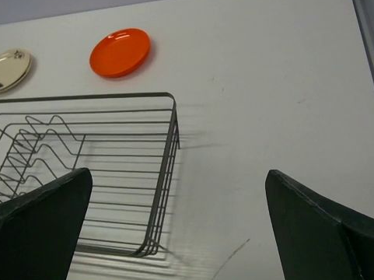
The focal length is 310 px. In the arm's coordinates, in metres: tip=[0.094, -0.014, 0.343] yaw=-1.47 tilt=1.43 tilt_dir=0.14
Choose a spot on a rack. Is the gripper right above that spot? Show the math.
Rack: at (170, 131)
Going straight down, the gripper lands at: (246, 273)
Offset right in the picture: about -0.094 m
Offset up in the picture: about 0.202 m
Picture right, in the arm's axes = (cos(yaw), sin(yaw)) = (cos(-1.47), sin(-1.47)) = (0.101, -0.995)
Picture up, in the arm's axes = (-sin(yaw), cos(yaw)) = (0.995, 0.101)
Move = offset right * picture right + offset up * picture up = -0.094 * (0.101, -0.995) + 0.202 * (0.995, 0.101) = (0.191, 0.114) m
Goal = tip + move = (0.094, -0.014) + (0.191, 0.114) = (0.285, 0.100) m
Distance to move = sqrt(0.191^2 + 0.114^2) = 0.222 m
Lined up (within 0.02 m)? 0.222 >= 0.02, so no
